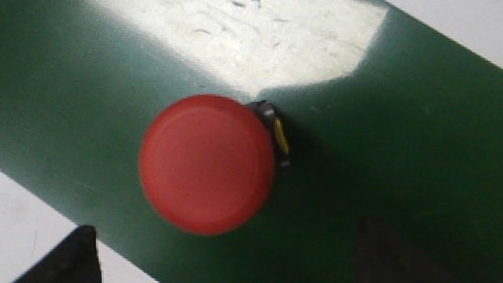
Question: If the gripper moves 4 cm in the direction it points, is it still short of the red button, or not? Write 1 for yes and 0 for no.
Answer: 0

